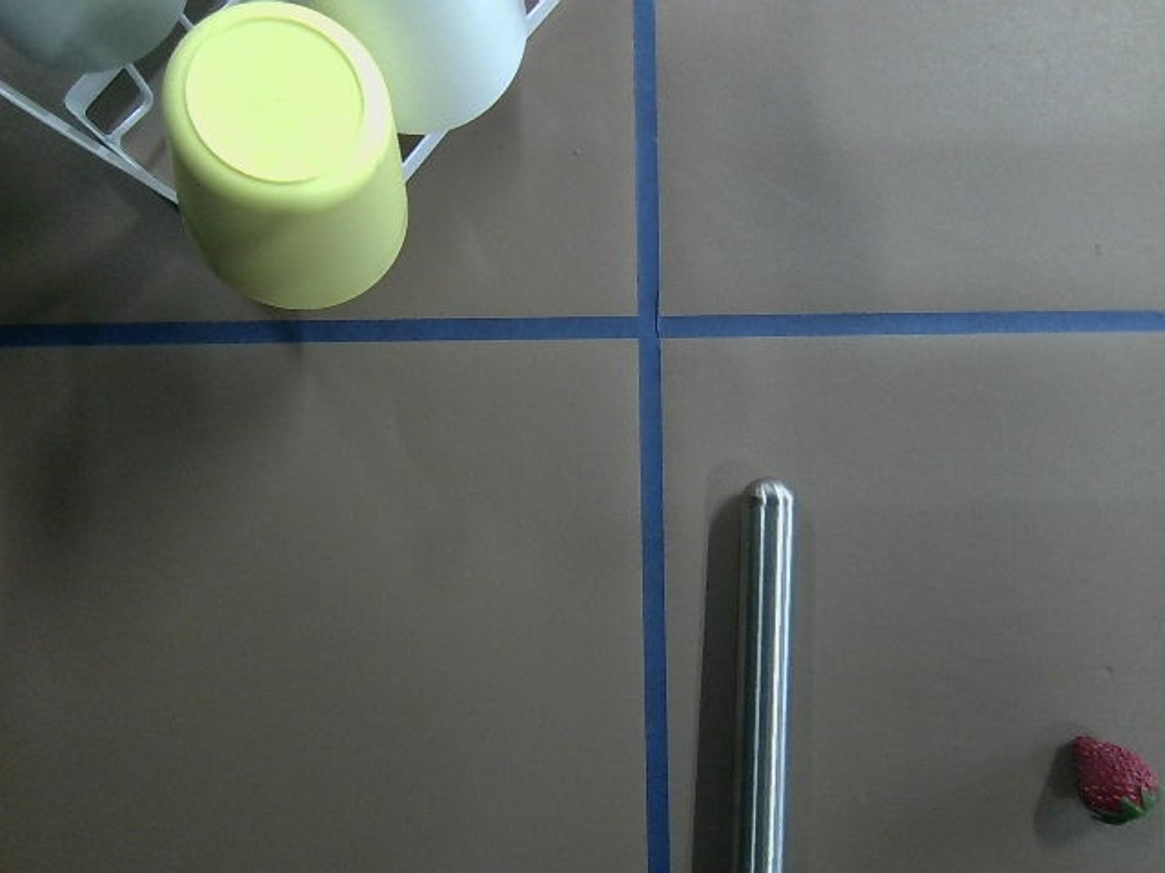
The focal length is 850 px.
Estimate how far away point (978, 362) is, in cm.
37.9
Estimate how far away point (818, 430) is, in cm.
37.7
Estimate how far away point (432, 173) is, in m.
0.372
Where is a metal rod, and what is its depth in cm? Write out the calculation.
Pixel: (767, 537)
Edges: (740, 676), (787, 677)
Size in the image = sqrt((787 - 740)^2 + (677 - 676)^2) = 47 px
Actual size ≈ 2.0 cm
Depth = focal length * actual size / size in the image = 850 * 2.0 / 47 = 36.2 cm
